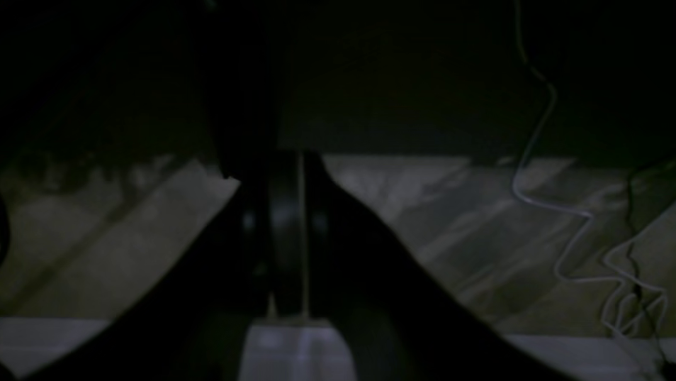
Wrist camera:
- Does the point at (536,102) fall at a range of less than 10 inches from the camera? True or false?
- False
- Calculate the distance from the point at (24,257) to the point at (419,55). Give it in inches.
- About 42.9 inches
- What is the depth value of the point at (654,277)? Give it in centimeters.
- About 108.9 centimeters
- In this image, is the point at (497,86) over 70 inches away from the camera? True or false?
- False
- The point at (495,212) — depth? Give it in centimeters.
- About 90.2 centimeters
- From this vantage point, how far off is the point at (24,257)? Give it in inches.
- About 37.5 inches
